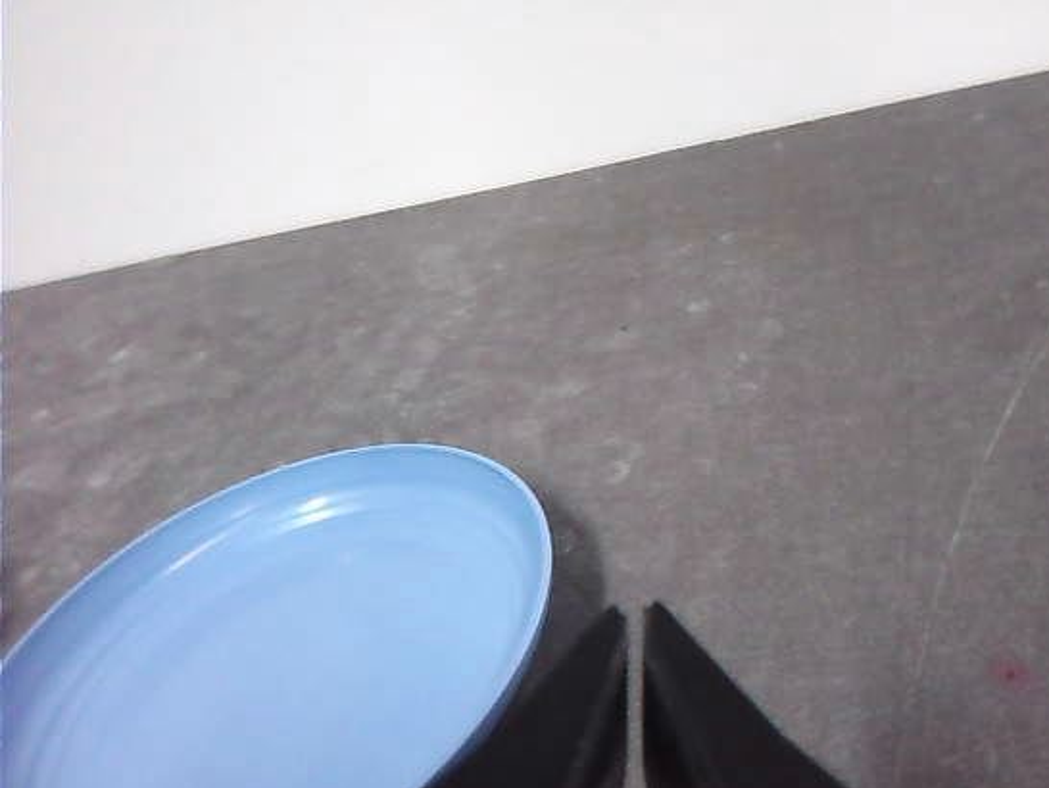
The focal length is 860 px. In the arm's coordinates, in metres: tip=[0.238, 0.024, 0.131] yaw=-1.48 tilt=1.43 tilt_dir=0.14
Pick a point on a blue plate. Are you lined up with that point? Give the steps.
Blue plate: at (271, 662)
Where the gripper would land if lowered vertically: below the picture
Error right in the picture ~ -0.162 m
Error up in the picture ~ 0.132 m
Picture right, in the arm's axes = (cos(yaw), sin(yaw)) = (cos(-1.48), sin(-1.48)) = (0.091, -0.996)
Picture up, in the arm's axes = (-sin(yaw), cos(yaw)) = (0.996, 0.091)
Move = error right * picture right + error up * picture up = -0.162 * (0.091, -0.996) + 0.132 * (0.996, 0.091) = (0.117, 0.173) m
Target = tip + move = (0.238, 0.024) + (0.117, 0.173) = (0.355, 0.197) m
Length of the move = sqrt(0.117**2 + 0.173**2) = 0.209 m
Lined up (within 0.02 m)? 0.209 >= 0.02, so no
